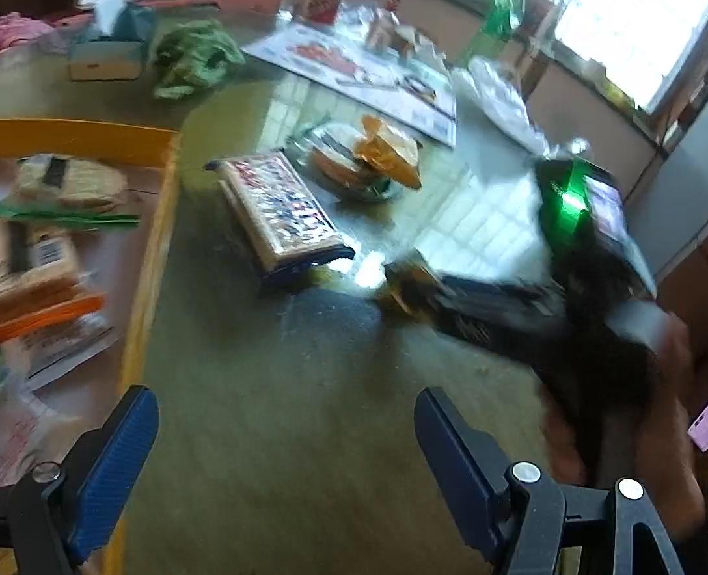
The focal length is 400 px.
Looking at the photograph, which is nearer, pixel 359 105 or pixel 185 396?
pixel 185 396

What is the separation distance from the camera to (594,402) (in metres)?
0.150

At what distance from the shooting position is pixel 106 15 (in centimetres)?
27.4

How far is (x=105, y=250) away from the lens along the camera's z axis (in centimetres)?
19.9

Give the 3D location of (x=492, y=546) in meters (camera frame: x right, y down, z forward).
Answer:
(0.030, 0.051, 0.065)

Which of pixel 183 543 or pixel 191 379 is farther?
pixel 191 379

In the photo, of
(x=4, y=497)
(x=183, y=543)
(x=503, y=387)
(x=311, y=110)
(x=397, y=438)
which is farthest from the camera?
(x=311, y=110)

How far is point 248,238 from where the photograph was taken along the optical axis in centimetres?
27.1

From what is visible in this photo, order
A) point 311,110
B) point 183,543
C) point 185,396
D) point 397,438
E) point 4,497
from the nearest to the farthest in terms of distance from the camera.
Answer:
point 4,497, point 183,543, point 185,396, point 397,438, point 311,110

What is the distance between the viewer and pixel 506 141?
0.589m

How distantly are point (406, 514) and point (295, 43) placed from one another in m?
0.597

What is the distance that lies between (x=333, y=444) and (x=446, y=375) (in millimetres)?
103

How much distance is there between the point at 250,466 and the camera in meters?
0.190

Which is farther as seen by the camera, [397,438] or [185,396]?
[397,438]

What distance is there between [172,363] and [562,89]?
5.544ft

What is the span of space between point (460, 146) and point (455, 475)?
0.481m

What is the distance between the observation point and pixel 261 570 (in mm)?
162

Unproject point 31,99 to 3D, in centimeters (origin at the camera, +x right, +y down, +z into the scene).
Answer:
(-30.5, -18.9, 26.5)

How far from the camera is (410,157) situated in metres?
0.335

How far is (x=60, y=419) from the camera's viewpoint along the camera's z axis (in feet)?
0.416

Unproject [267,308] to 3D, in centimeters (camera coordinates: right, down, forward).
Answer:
(-5.4, 1.3, 24.7)

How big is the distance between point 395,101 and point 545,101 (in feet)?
4.123

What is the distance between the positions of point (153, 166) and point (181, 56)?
181 millimetres
